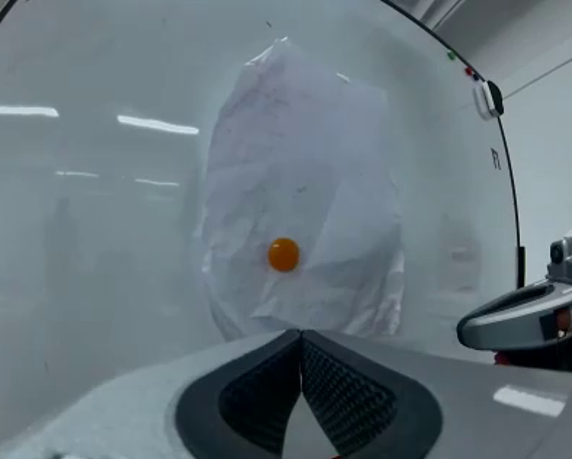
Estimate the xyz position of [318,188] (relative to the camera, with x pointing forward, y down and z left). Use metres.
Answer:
(0.223, -0.043, -0.034)

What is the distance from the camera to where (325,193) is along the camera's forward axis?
0.23 meters

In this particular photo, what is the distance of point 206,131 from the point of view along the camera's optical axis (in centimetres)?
19.2

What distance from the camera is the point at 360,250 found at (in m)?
0.23

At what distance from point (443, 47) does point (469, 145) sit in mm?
328

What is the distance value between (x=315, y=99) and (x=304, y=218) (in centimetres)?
13.0

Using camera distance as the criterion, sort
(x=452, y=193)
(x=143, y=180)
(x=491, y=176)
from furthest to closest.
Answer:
1. (x=491, y=176)
2. (x=452, y=193)
3. (x=143, y=180)

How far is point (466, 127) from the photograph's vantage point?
386mm

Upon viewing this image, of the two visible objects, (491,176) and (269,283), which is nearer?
(269,283)

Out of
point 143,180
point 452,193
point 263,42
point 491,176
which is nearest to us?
point 143,180

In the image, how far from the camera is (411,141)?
0.29 m

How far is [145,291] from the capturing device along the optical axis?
16.6 centimetres

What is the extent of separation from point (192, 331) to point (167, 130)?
18.2cm

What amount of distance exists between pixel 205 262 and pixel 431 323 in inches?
12.93

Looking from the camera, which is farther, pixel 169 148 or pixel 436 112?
pixel 436 112

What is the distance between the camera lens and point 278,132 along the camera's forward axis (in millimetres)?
204

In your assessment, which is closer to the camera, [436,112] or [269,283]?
[269,283]

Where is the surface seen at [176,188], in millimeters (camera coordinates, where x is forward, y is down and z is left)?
(181, -36, 96)

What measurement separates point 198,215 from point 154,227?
0.04m

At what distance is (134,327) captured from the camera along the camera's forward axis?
6.29 inches

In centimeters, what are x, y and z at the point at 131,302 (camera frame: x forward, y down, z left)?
(16.1, 6.2, 13.1)

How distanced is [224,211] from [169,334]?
11.9 centimetres

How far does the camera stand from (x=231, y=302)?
186 millimetres
